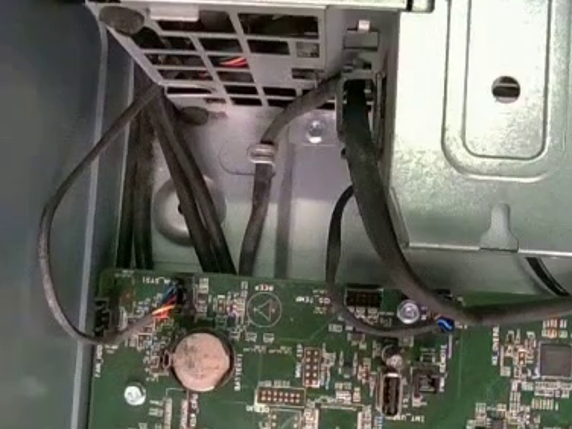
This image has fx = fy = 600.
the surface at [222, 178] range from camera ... 23.7 cm
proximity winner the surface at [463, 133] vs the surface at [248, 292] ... the surface at [463, 133]
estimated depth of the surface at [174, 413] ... 21.0 cm
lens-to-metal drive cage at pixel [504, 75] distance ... 13.2 cm
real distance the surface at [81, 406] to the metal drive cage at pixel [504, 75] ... 17.3 cm
